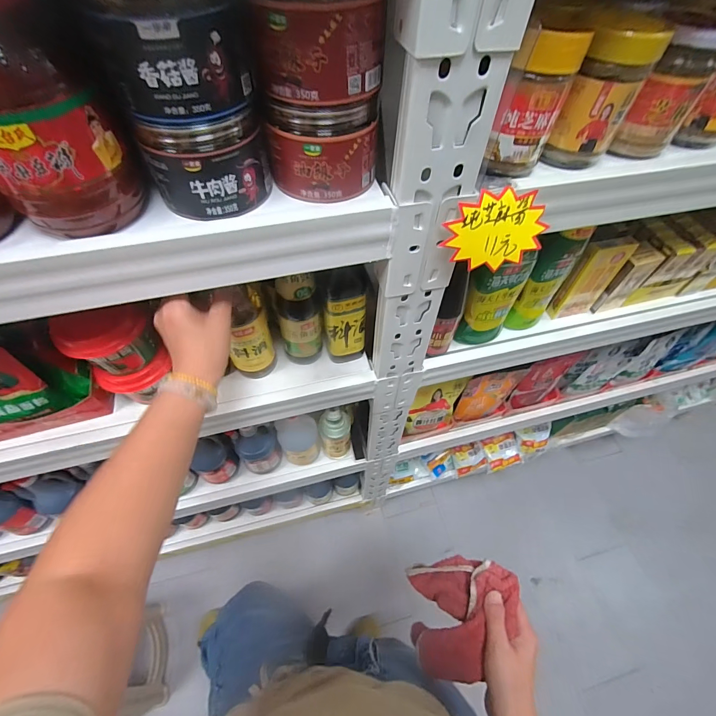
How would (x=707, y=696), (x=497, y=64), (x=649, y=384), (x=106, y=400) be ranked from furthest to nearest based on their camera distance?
(x=707, y=696)
(x=649, y=384)
(x=106, y=400)
(x=497, y=64)

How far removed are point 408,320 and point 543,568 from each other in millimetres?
1267

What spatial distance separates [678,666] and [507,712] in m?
1.439

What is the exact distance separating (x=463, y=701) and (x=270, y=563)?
98.0cm

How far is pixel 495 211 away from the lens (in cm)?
34.9

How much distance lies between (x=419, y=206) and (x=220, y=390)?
0.413 metres

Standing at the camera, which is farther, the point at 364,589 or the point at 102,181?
the point at 364,589

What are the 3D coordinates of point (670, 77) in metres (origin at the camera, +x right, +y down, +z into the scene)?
(0.298, -0.268, 0.349)

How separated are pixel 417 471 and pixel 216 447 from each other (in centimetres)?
73.4

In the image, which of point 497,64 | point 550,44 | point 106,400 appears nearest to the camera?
point 497,64

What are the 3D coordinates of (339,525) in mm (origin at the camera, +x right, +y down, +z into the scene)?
(-69, 617, 1353)

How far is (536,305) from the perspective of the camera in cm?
61.3

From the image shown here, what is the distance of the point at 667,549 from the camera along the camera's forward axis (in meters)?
1.400

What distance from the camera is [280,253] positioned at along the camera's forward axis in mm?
351

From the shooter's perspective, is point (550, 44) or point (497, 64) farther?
point (550, 44)

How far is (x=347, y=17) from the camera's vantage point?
9.29 inches

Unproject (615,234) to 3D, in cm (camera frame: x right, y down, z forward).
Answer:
(43.5, -20.9, 61.7)

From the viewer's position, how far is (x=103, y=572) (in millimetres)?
272

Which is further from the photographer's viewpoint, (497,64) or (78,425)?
(78,425)

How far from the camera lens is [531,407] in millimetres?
968

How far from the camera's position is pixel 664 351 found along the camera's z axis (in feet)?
3.158

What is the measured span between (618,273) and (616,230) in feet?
0.258

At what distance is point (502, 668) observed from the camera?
0.372 m
